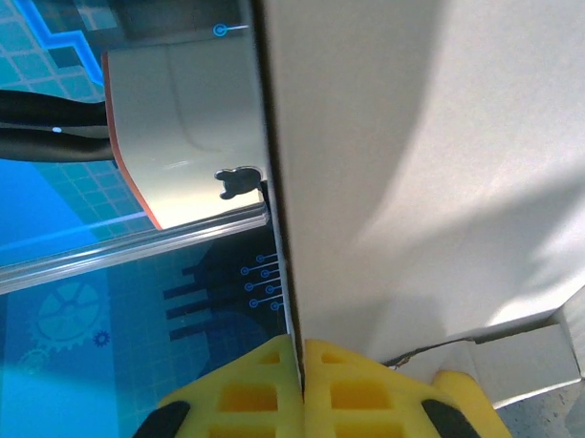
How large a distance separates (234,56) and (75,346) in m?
0.65

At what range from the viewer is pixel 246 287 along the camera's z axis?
77.2cm

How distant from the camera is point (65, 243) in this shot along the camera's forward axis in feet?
2.47

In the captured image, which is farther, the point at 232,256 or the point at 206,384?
the point at 232,256

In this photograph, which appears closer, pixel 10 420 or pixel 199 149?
pixel 199 149

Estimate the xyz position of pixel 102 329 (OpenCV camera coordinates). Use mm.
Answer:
(-367, 215, 724)

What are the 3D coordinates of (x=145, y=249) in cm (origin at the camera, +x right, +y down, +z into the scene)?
(-30.8, 6.4, 79.0)

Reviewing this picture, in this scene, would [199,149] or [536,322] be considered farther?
[199,149]

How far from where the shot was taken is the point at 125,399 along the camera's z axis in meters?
0.66

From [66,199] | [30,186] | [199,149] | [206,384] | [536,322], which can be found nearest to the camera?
[206,384]

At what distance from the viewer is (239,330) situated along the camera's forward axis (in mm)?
726

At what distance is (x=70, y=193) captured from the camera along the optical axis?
25.54 inches

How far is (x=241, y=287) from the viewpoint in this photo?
2.532 ft

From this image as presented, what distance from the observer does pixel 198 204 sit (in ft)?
1.12

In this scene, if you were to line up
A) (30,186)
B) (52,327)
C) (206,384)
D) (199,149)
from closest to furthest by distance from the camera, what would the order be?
(206,384)
(199,149)
(30,186)
(52,327)

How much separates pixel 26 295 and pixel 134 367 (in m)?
0.28

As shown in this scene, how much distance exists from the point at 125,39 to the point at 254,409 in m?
0.51

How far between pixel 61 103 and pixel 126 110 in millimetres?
88

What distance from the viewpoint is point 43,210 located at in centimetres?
66.3

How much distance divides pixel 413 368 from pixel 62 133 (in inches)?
12.69

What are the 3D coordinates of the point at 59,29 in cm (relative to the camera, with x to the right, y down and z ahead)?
(-26.8, -21.9, 43.4)

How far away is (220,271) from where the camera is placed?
78.8 centimetres
